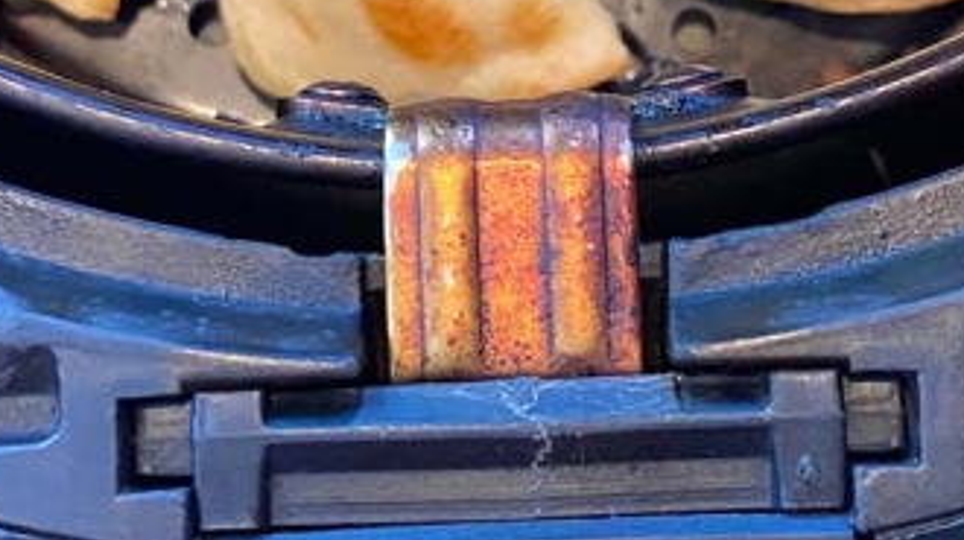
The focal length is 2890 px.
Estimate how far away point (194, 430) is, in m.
0.267
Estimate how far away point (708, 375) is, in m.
0.272
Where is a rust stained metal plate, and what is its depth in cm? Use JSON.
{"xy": [509, 240], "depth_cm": 27.7}
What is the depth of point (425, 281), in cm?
27.6
